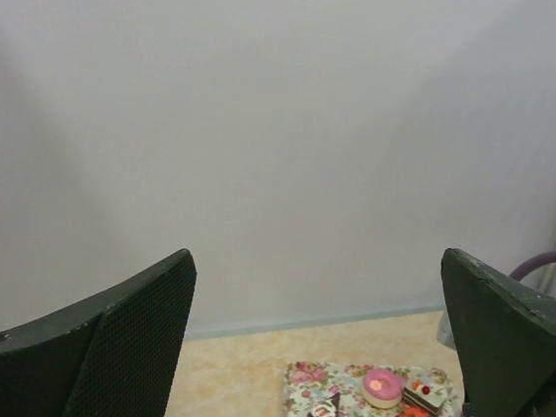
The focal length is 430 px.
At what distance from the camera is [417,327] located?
874mm

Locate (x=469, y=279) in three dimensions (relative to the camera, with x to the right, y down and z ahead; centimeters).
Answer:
(5.5, 2.0, 11.8)

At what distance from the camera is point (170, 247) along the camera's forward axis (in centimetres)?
74.7

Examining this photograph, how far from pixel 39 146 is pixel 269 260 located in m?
0.407

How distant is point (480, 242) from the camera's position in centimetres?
90.8

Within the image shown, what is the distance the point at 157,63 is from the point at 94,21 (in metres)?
0.090

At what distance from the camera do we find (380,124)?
0.724 meters

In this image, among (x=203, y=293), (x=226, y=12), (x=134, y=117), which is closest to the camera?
(x=226, y=12)

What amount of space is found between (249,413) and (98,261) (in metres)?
0.347

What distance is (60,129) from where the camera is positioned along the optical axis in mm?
624

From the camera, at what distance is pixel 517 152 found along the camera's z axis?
81.6 centimetres

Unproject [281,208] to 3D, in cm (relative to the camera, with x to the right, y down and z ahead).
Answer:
(0.9, 0.1, 75.9)

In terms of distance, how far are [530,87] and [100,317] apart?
34.26 inches

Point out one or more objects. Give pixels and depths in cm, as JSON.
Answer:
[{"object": "tray", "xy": [302, 376], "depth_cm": 73.8}, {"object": "pink doughnut", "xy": [382, 386], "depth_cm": 69.0}]

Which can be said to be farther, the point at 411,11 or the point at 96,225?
the point at 96,225

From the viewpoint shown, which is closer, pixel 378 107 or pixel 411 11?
pixel 411 11

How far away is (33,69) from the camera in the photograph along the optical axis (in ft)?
1.910

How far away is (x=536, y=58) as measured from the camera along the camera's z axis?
2.380 feet
